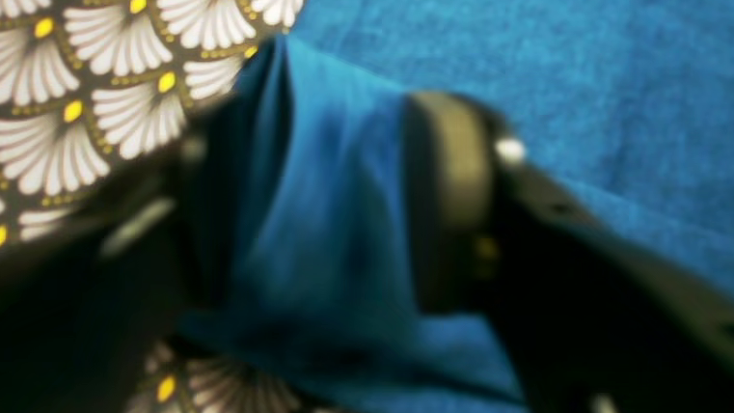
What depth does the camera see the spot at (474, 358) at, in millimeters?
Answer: ~161 millimeters
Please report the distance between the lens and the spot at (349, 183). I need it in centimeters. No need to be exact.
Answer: ~15 centimeters
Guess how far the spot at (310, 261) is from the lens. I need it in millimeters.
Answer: ~149 millimeters
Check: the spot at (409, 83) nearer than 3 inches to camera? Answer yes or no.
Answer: no
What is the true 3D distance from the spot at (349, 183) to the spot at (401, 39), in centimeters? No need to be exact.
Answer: ~6 centimeters
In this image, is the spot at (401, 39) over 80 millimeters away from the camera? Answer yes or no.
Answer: yes
